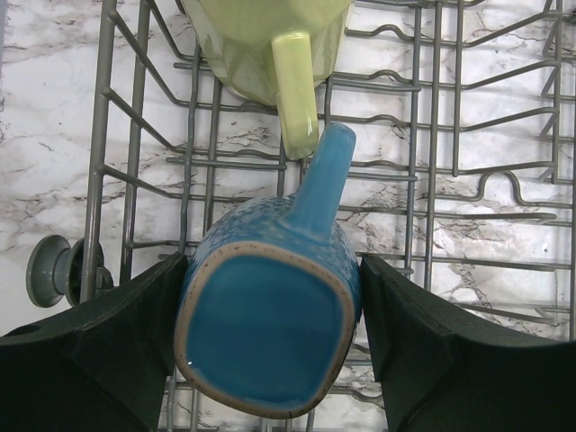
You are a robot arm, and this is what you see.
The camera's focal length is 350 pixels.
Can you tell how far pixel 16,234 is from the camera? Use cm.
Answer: ~20.9 centimeters.
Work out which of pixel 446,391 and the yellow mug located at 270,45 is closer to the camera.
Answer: Pixel 446,391.
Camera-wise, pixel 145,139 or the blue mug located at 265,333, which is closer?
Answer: The blue mug located at 265,333.
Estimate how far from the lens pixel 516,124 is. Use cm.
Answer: ~23.8 centimeters.
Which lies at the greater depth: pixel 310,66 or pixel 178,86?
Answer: Pixel 178,86.
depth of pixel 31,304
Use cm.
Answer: ~20.9 centimeters.
